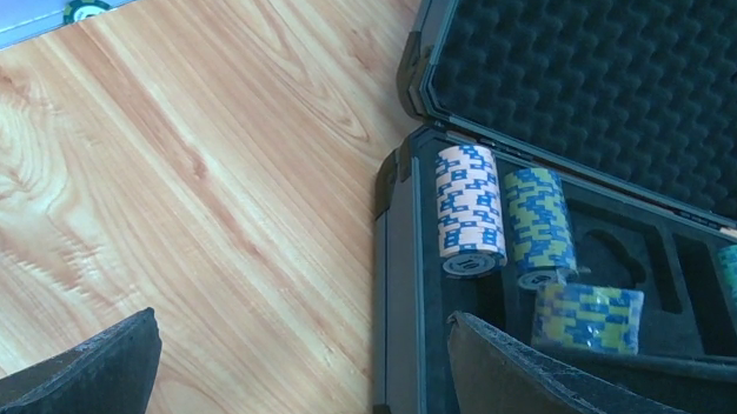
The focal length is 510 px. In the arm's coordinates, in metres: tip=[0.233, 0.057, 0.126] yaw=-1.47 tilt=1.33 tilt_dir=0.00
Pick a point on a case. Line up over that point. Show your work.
Case: pixel (619, 80)
Spot straight below the gripper: (210, 391)
Offset right in the picture ≈ 0.260 m
Offset up in the picture ≈ 0.226 m
Picture right, in the arm's axes = (cos(yaw), sin(yaw)) = (cos(-1.47), sin(-1.47)) = (0.101, -0.995)
Picture up, in the arm's axes = (-sin(yaw), cos(yaw)) = (0.995, 0.101)
Move = offset right × picture right + offset up × picture up = 0.260 × (0.101, -0.995) + 0.226 × (0.995, 0.101) = (0.251, -0.236) m
Goal = tip + move = (0.233, 0.057) + (0.251, -0.236) = (0.484, -0.179) m
Distance to move = √(0.251² + (-0.236)²) = 0.345 m
Lined up to begin with (within 0.02 m)? 0.345 ≥ 0.02, so no
